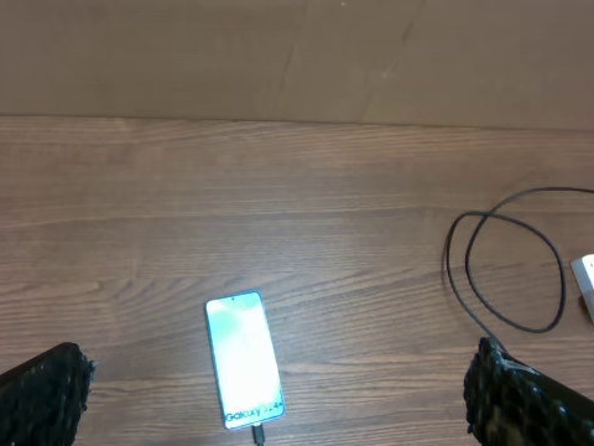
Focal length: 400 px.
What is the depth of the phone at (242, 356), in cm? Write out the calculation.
Actual size ≈ 15.7 cm
Edges: (231, 296), (256, 422)
Apparent size = √((256 - 231)² + (422 - 296)²) = 128 px
Distance = focal length × actual size / apparent size = 400 × 15.7 / 128 = 49.1 cm
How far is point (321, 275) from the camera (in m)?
0.577
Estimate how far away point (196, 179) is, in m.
0.599
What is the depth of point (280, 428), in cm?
49.4
